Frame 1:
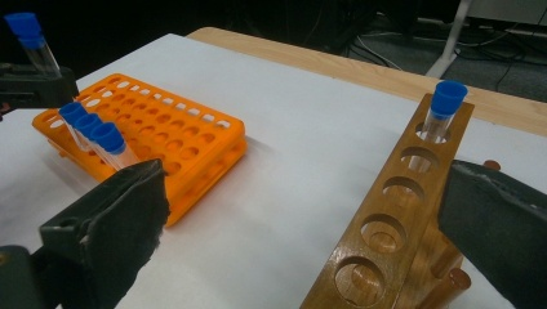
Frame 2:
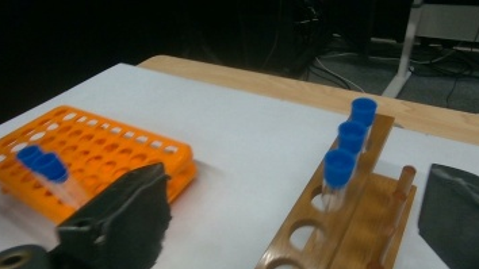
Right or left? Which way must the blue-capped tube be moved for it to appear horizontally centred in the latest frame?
Left

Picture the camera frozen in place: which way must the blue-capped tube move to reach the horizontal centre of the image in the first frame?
Right

